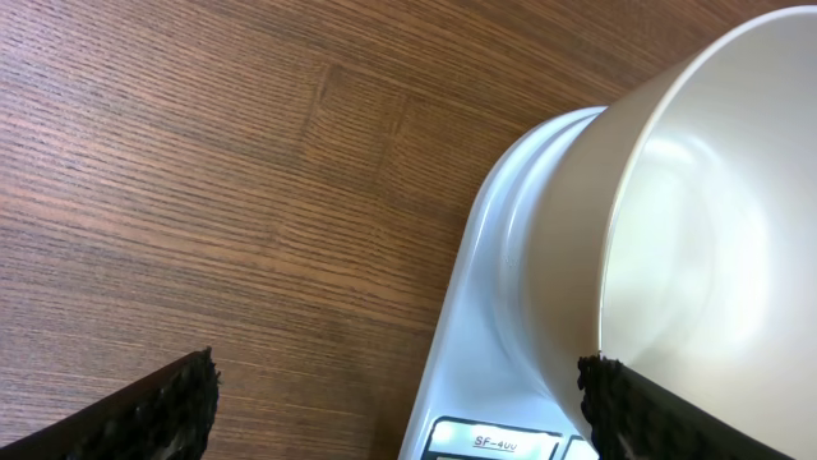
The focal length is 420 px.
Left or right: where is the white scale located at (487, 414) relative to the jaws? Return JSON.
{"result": "right"}
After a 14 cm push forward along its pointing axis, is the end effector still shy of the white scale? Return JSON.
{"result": false}
